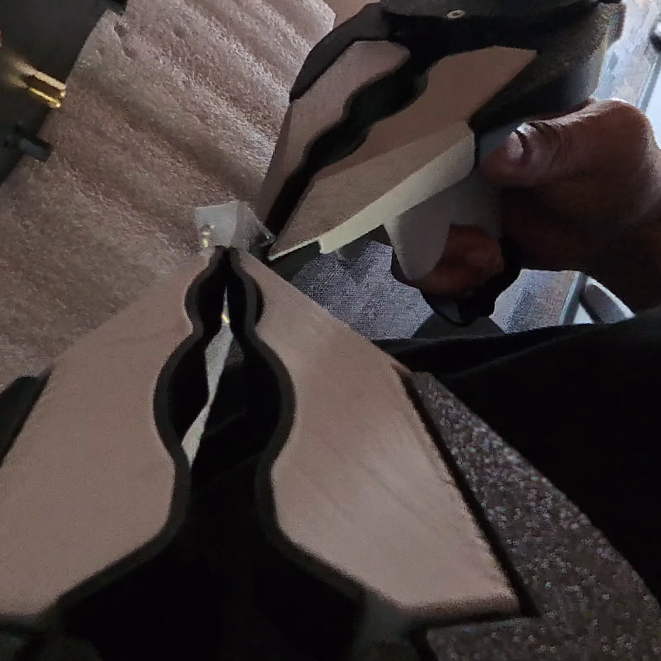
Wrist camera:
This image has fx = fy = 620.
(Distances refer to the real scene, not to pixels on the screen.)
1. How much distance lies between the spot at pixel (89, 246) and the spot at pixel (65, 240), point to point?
0.007 m.
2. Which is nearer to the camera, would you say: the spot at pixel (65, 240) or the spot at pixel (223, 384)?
The spot at pixel (65, 240).
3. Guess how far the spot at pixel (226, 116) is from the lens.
0.235 m.
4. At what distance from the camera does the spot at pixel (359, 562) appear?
0.070 m.
